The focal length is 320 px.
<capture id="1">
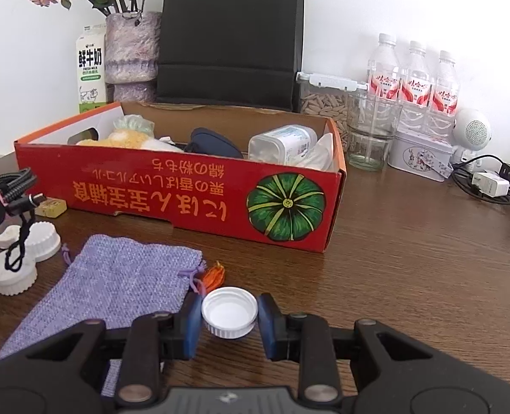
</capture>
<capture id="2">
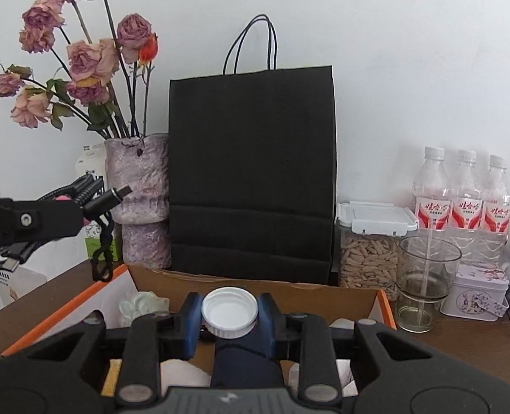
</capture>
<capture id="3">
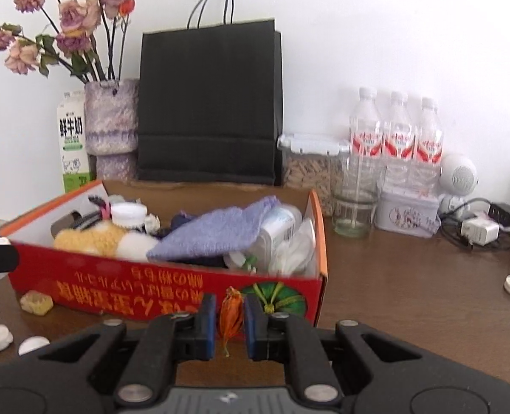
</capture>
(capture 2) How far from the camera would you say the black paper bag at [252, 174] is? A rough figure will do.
440 millimeters
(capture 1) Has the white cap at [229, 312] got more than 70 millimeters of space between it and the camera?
yep
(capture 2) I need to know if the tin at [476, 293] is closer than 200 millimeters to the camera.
nope
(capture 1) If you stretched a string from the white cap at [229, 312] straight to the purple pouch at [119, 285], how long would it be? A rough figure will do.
89 millimeters
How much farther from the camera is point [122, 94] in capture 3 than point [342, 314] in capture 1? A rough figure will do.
335 millimeters
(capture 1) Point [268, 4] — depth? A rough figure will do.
440 millimeters
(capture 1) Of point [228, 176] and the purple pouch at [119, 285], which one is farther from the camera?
point [228, 176]
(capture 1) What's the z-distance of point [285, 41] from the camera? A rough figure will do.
457 millimeters
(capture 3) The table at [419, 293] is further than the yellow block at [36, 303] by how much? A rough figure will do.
65 millimeters
